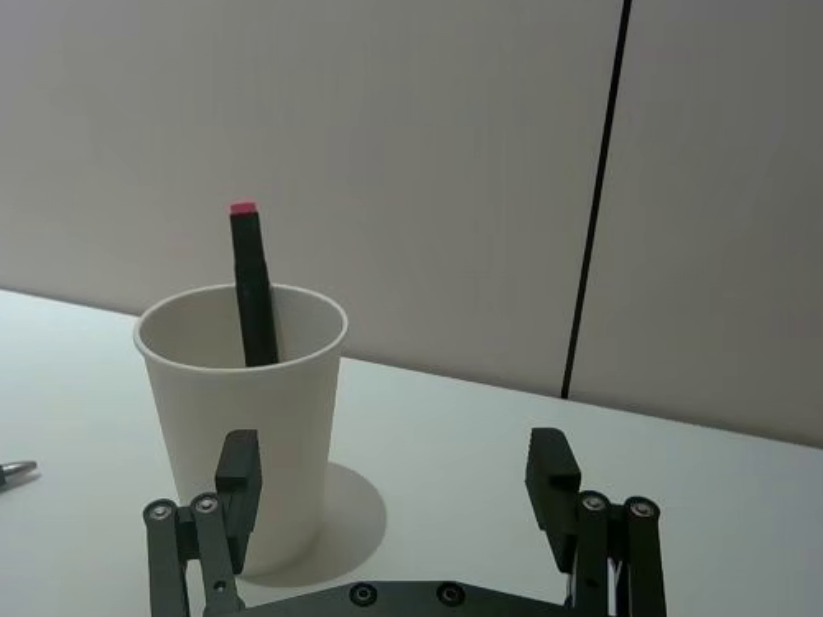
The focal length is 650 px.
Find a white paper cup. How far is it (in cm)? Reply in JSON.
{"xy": [209, 397], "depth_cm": 24.1}
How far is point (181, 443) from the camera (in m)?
0.261
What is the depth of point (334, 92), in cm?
41.9
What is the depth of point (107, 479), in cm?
35.3
